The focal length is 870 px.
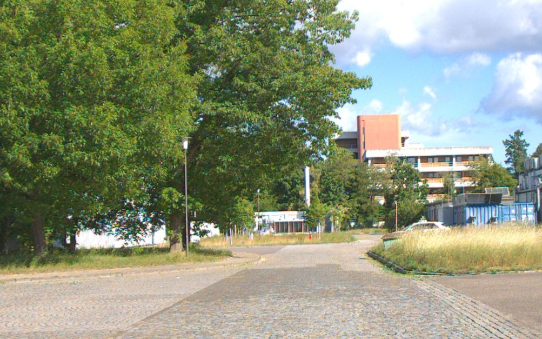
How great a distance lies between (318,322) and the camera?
14.0 m

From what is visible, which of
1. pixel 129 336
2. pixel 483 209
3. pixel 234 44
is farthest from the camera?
pixel 483 209

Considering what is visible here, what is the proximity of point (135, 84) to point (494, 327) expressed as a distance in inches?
790

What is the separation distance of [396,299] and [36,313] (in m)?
7.22

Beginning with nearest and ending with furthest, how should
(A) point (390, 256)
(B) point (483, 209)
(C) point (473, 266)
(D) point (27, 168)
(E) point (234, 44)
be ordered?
(C) point (473, 266)
(D) point (27, 168)
(A) point (390, 256)
(E) point (234, 44)
(B) point (483, 209)

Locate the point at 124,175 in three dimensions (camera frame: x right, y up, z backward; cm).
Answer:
(-515, -22, -3121)

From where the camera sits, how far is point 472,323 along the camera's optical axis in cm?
1365

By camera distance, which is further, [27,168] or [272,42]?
[272,42]

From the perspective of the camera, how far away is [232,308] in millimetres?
16456

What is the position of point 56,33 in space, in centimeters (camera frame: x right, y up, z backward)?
(-702, 424, -2945)

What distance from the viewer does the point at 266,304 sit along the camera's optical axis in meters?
17.9

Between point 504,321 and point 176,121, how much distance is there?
21523mm

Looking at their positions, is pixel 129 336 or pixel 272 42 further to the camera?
pixel 272 42

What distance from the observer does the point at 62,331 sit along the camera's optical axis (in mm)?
13795

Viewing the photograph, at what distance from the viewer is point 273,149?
45.5 metres

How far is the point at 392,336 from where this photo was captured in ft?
39.7

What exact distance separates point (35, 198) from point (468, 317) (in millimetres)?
22279

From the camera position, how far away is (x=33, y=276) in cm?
3115

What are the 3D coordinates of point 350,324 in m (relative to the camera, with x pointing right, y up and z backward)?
(1.27, -2.34, -13.68)

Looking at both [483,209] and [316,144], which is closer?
[316,144]

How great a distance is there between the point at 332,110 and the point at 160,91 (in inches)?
530

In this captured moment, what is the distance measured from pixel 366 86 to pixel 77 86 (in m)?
16.5

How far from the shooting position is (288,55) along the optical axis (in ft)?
142
